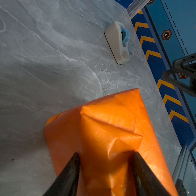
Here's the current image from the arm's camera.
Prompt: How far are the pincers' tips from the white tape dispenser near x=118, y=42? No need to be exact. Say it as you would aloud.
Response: Thirteen inches.

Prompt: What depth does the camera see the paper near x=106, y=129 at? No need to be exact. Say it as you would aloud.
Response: Three inches.

